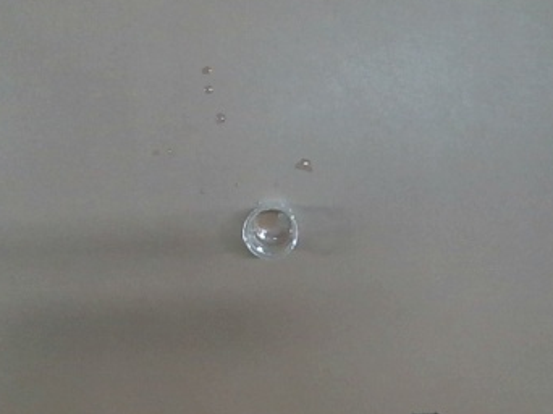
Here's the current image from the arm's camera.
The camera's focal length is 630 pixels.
The distance from the camera to pixel x=422, y=83 is 0.613 m.
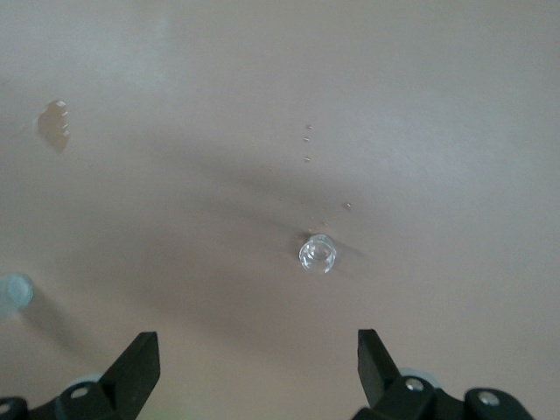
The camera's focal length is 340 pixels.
The distance from the camera to pixel x=334, y=99 is 0.505 m.
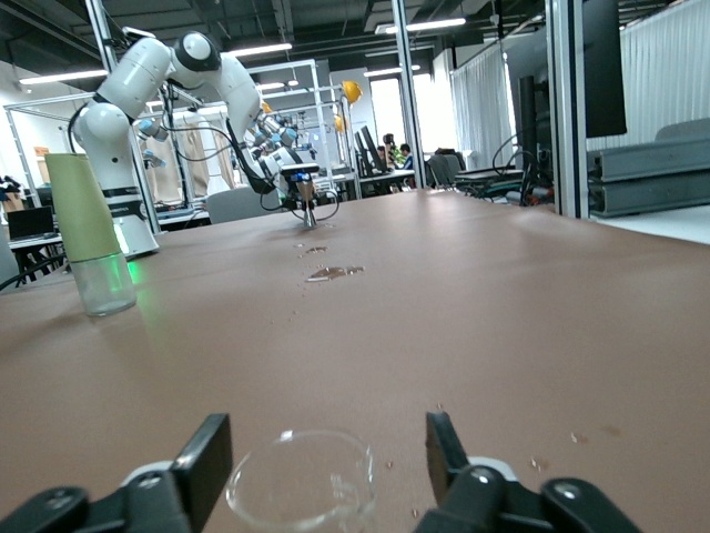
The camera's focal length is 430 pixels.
The distance from the camera to pixel x=88, y=255 is 0.602 m.
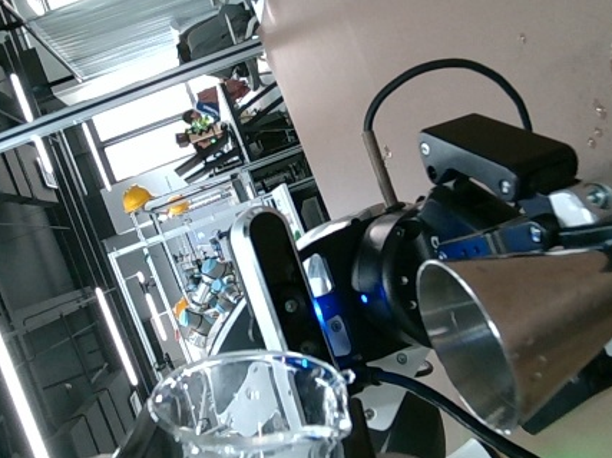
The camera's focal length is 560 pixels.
The distance from the camera to pixel x=531, y=113 is 0.451 m.
